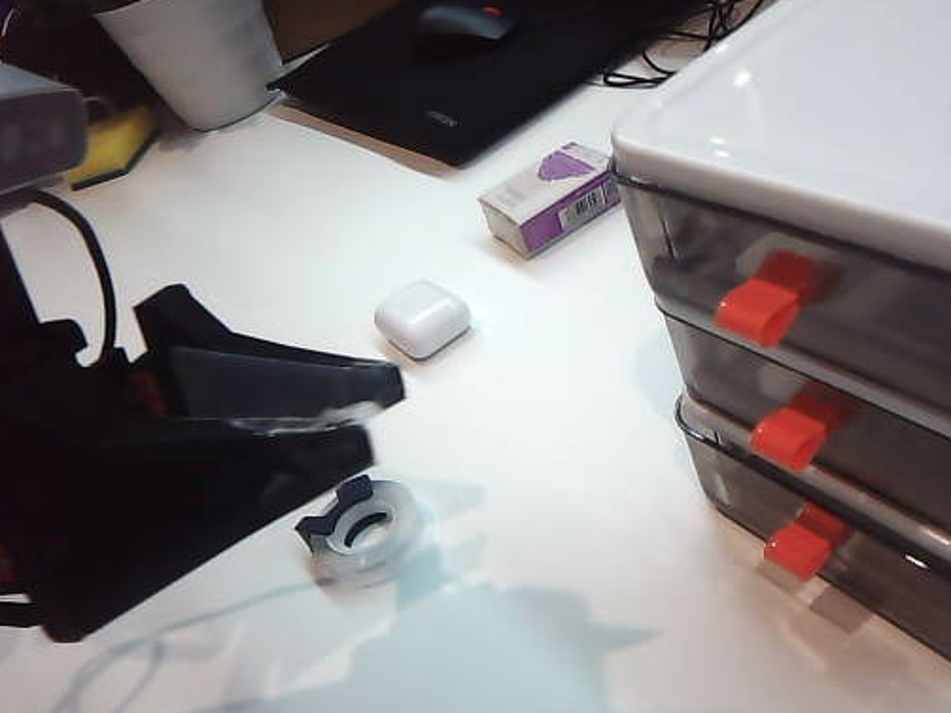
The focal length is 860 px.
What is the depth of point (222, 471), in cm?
21.1
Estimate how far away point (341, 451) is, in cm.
21.2
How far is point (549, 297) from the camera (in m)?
0.485
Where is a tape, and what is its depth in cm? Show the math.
Position in the image: (365, 528)
Endpoints: (308, 547), (420, 510)
Size in the image = √((420 - 308)² + (547 - 510)²) = 118 px
Real size ≈ 5.1 cm
Distance = focal length · real size / size in the image = 860 · 5.1 / 118 = 37.2 cm
